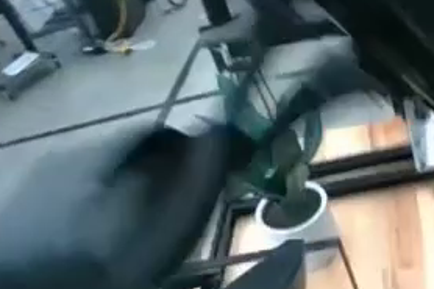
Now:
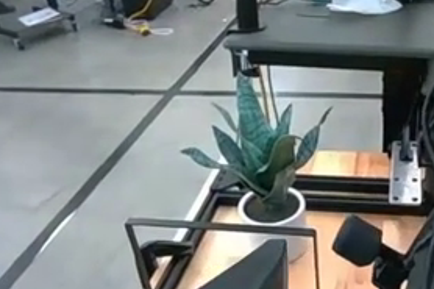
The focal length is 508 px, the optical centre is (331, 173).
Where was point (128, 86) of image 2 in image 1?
[124, 109]
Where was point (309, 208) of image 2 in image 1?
[333, 197]
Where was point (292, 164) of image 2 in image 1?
[301, 159]
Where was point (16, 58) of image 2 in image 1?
[10, 110]
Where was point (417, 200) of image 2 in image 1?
out of view
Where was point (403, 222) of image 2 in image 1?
out of view
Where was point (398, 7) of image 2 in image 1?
out of view
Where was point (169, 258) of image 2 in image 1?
out of view
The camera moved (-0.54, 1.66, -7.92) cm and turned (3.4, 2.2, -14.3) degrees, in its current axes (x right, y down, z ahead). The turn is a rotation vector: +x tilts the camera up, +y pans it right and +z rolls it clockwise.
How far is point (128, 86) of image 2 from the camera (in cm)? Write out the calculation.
Match in image 1: (124, 109)
Lens distortion: small
Without the rotation = (124, 109) rotated by (-3.4, -2.2, 14.3) degrees = (122, 87)
Shift in x = 122 − 128 = -6 px, too small to triangulate
Estimated depth ≈ 307.3 cm
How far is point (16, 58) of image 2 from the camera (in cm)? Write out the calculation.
Match in image 1: (10, 110)
Lens distortion: small
Without the rotation = (10, 110) rotated by (-3.4, -2.2, 14.3) degrees = (8, 58)
Shift in x = 8 − 16 = -8 px, too small to triangulate
Estimated depth ≈ 350.7 cm
